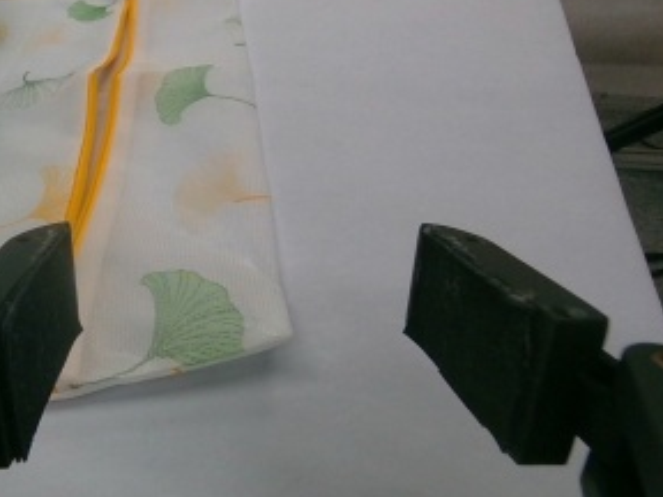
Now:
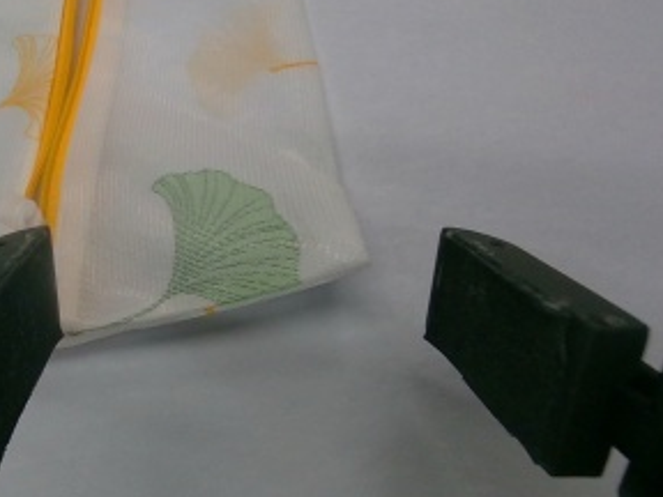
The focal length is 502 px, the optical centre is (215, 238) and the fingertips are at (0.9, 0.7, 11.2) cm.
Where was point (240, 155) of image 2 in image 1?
[208, 261]
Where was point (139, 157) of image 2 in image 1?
[132, 260]
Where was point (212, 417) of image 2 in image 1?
[178, 454]
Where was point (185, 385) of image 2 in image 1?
[158, 429]
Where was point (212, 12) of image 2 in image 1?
[195, 156]
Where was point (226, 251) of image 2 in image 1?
[192, 327]
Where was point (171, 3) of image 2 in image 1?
[164, 148]
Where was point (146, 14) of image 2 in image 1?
[145, 156]
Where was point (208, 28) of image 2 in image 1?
[191, 168]
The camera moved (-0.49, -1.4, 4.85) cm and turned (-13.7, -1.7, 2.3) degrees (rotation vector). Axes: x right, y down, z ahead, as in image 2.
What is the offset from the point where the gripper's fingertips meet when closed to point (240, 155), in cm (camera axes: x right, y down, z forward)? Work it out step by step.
Match in image 1: (208, 261)
Lens distortion: small
Without the rotation = (208, 261) rotated by (13.7, 1.7, -2.3) degrees = (221, 140)
Disparity in x = 221 - 240 = -19 px
Pixels from centre = 221 - 215 = 6 px
Depth = (focal length · move right - pixels from centre · move ahead) / disparity = (502 · (-0.49) - 6 · 4.85) / (-19) = (-245.98 - 29.1) / (-19) = -275.08 / (-19) = 14.5 cm
Right of the camera = (x - centre x) · depth / focal length = (240 - 215) · 14.5 / 502 = 0.7 cm
Down from the camera = (y - centre y) · depth / focal length = (155 - 238) · 14.5 / 502 = -2.4 cm
Offset = (right, down, depth) - fingertips = (0.7, -2.4, 14.5) - (0.9, 0.7, 11.2) = (-0.2, -3.1, 3.3) cm
Is that point where the fingertips would close? no
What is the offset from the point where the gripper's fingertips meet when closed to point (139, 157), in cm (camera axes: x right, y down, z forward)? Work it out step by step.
Match in image 1: (132, 260)
Lens distortion: small
Without the rotation = (132, 260) rotated by (13.7, 1.7, -2.3) degrees = (144, 142)
Disparity in y = 142 - 157 = -15 px
Pixels from centre = 142 - 238 = -96 px
Depth = (focal length · move down - pixels from centre · move ahead) / disparity = (502 · (-1.4) - (-96) · 4.85) / (-15) = (-702.8 - (-465.6)) / (-15) = -237.2 / (-15) = 15.8 cm
Right of the camera = (x - centre x) · depth / focal length = (139 - 215) · 15.8 / 502 = -2.4 cm
Down from the camera = (y - centre y) · depth / focal length = (157 - 238) · 15.8 / 502 = -2.5 cm
Offset = (right, down, depth) - fingertips = (-2.4, -2.5, 15.8) - (0.9, 0.7, 11.2) = (-3.3, -3.2, 4.6) cm
Is that point where the fingertips would close? no
